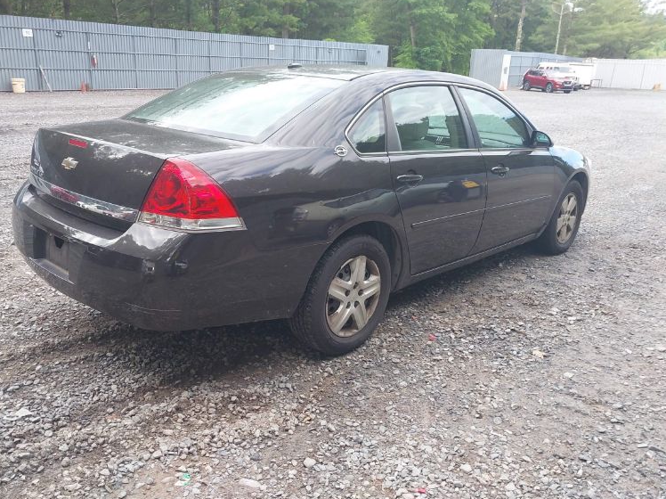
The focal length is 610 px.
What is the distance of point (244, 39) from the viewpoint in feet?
101

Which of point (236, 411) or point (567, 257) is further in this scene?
point (567, 257)

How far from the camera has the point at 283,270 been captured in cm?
318

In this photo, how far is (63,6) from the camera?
37280 mm

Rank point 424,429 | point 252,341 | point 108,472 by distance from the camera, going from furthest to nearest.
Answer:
point 252,341, point 424,429, point 108,472

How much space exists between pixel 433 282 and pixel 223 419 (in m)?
2.52

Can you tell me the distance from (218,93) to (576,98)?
114ft

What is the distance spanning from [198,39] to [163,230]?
2867 centimetres

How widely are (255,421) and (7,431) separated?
1124 millimetres

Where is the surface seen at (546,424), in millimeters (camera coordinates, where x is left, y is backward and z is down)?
(-1076, -3141, 883)

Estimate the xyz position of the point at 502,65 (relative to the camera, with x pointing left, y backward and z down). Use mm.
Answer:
(-12578, -45733, -13651)

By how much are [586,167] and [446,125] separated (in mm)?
2318

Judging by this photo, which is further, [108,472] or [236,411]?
[236,411]

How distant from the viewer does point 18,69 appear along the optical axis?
22378 millimetres

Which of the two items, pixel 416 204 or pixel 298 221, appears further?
pixel 416 204

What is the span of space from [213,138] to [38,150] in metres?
1.10

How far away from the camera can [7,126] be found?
41.6 feet

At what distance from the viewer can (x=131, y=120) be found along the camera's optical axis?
12.9 ft

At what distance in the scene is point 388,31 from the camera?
5834cm

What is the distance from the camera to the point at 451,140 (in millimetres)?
4299

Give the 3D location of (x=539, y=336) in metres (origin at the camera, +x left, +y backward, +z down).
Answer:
(-1.38, -4.17, 0.58)

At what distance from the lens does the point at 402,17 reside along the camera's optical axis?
186 ft

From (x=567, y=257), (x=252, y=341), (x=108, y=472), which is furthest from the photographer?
(x=567, y=257)
